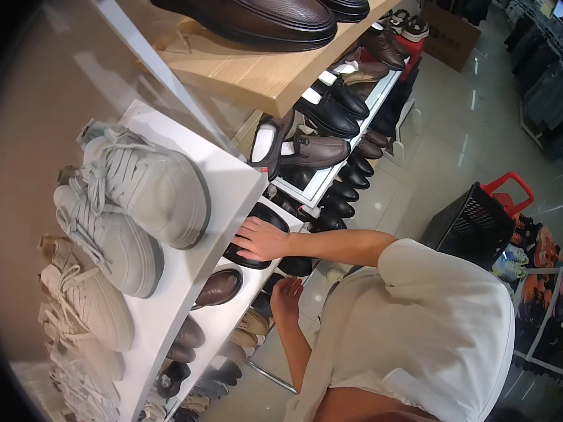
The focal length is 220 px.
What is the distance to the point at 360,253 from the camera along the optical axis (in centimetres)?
37.7

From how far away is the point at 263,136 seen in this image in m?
0.532

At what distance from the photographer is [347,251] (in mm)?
400

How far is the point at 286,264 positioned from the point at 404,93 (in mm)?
1194

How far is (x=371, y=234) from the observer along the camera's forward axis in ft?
1.279

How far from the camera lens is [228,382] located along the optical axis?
3.321 ft

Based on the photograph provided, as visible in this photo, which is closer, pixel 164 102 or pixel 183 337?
pixel 164 102

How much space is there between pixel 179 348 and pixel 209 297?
0.270 meters

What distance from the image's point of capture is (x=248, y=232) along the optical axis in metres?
0.481

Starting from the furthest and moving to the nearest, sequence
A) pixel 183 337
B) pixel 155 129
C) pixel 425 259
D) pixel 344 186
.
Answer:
pixel 344 186 → pixel 183 337 → pixel 155 129 → pixel 425 259

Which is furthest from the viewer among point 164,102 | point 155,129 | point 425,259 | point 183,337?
point 183,337

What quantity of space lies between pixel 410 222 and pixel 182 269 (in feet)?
4.790

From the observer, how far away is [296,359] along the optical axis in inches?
16.75

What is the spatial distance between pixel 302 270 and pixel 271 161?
0.649 m

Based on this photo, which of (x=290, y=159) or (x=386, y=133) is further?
(x=386, y=133)

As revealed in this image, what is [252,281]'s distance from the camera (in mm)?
626

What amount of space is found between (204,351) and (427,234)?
136.5 cm

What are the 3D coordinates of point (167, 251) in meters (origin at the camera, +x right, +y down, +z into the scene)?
(-0.153, 0.054, 0.256)

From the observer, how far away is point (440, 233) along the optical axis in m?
0.930

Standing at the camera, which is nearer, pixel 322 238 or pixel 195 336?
pixel 322 238

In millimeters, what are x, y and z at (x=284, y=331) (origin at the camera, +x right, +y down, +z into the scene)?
(2, 283, 456)

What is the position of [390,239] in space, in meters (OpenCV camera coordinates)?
(0.203, 0.055, 0.370)

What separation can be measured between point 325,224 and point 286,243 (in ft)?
2.051
